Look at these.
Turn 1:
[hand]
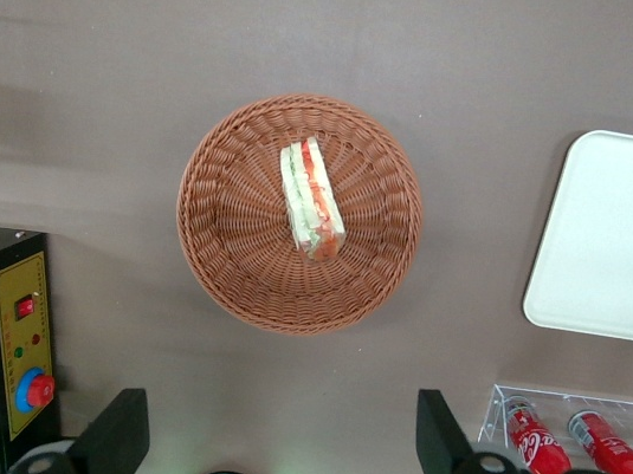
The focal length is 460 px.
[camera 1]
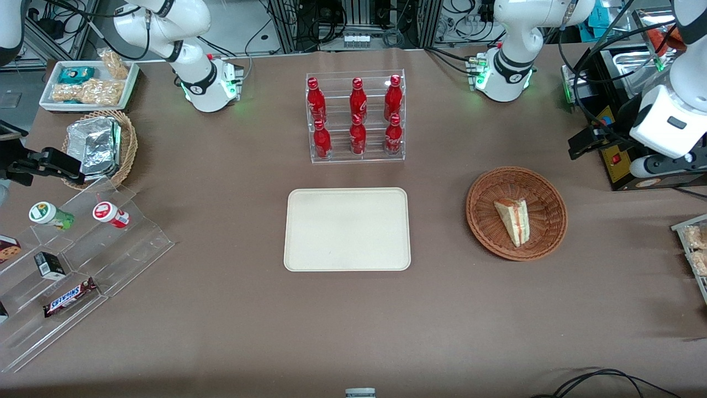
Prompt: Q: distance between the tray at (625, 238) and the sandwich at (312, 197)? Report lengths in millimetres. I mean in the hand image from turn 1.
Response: Around 426 millimeters.

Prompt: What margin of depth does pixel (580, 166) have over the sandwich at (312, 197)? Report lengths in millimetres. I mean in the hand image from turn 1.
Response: It's 77 millimeters deeper.

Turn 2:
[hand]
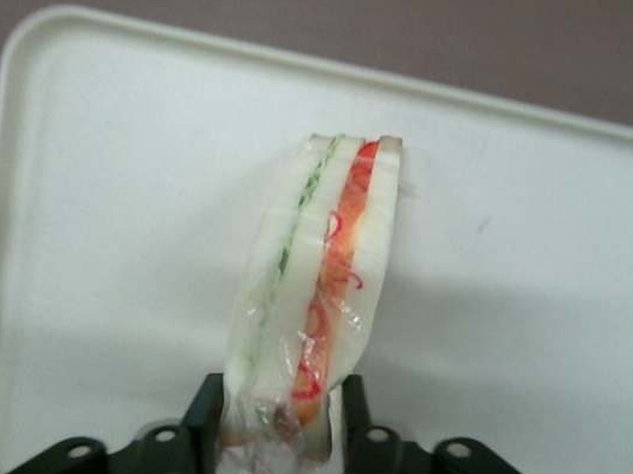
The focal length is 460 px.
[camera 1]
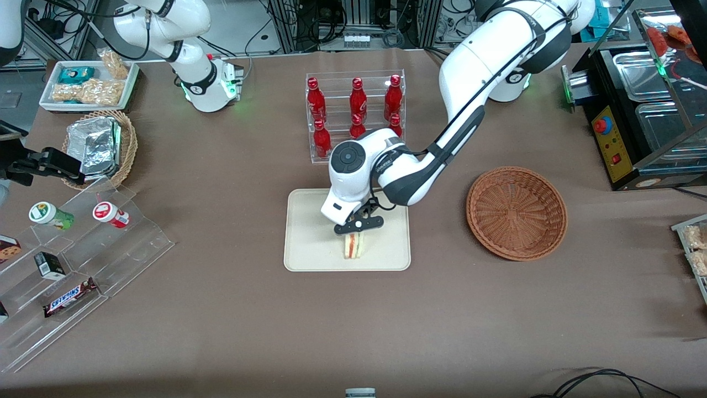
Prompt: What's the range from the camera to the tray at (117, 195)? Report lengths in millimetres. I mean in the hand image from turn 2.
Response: Depth: 234 millimeters.

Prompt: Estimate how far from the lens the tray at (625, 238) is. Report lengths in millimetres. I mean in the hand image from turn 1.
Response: It's 599 millimeters away.

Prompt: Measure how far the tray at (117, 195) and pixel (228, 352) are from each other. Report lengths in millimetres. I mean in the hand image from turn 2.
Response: Just about 127 millimeters.

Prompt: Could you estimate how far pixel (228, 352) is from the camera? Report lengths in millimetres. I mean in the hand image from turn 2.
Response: 147 millimeters.

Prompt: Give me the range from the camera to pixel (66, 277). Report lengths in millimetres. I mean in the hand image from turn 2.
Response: Pixel (66, 277) sits about 237 millimeters away.

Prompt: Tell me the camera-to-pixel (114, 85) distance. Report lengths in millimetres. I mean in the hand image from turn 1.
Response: It's roughly 574 millimeters from the lens.

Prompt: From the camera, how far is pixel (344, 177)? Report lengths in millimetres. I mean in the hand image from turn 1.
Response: I'd estimate 583 millimeters.

